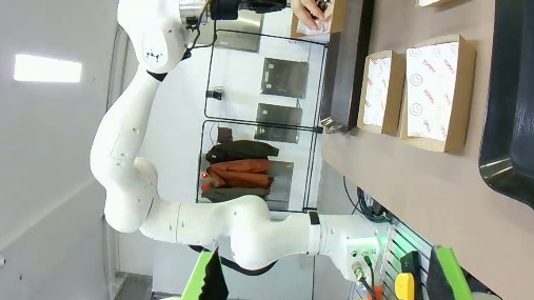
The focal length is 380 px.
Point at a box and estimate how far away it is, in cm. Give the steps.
Pixel: (382, 81)
Opposite edges: (377, 132), (387, 50)
Apparent span = sqrt((387 - 377)^2 + (132 - 50)^2) = 83 px
Real span: about 14.8 cm
Distance = focal length * real span / apparent span = 380 * 14.8 / 83 = 67.8 cm
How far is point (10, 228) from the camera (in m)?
1.885
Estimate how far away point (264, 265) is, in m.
0.928
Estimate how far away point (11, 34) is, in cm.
169.8
